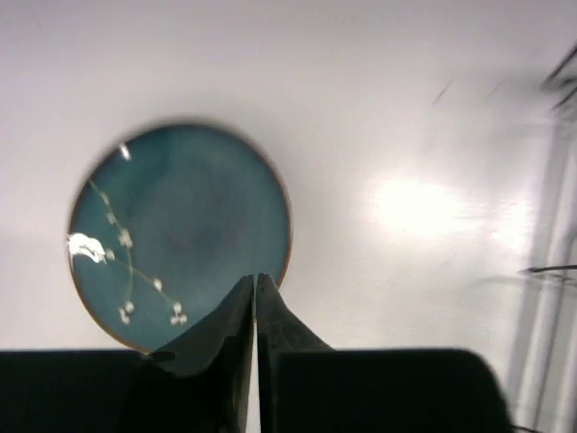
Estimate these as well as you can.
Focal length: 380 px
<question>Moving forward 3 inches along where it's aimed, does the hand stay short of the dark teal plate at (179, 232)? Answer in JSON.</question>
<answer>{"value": true}</answer>
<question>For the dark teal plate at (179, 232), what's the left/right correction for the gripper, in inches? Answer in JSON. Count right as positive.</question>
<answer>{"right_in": -3.1}</answer>
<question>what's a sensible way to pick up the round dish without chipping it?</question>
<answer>grip the rim gently</answer>
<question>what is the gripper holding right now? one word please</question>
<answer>nothing</answer>
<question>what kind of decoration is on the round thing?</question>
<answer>pale branches with small blossoms</answer>
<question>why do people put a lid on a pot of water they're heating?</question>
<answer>so it boils faster</answer>
